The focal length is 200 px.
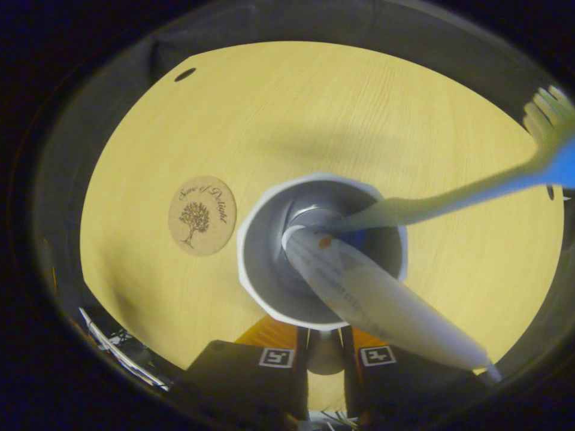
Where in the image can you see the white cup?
[255, 263]

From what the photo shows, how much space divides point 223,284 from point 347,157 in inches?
6.83

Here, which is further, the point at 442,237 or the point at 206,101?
the point at 206,101

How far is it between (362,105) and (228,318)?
0.284 m

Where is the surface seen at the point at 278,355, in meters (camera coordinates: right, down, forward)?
(-0.007, 0.068, 0.065)

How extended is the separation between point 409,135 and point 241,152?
16.9 cm

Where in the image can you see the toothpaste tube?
(382, 305)

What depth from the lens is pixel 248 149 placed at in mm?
180

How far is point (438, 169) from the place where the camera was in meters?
0.149

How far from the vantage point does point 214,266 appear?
0.562 feet

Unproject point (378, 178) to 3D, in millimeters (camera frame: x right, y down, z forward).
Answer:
(79, -39, 159)

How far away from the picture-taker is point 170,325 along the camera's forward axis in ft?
0.571

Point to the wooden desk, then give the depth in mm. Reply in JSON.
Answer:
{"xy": [298, 108], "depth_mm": 180}

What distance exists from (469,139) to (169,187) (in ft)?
1.175

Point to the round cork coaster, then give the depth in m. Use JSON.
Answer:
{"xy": [202, 215], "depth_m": 0.178}

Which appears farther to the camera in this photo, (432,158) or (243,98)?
(243,98)

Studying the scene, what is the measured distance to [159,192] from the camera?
0.193 m

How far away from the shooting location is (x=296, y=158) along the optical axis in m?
0.172

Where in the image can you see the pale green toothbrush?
(454, 197)

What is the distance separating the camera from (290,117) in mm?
179

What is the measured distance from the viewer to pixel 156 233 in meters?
0.187
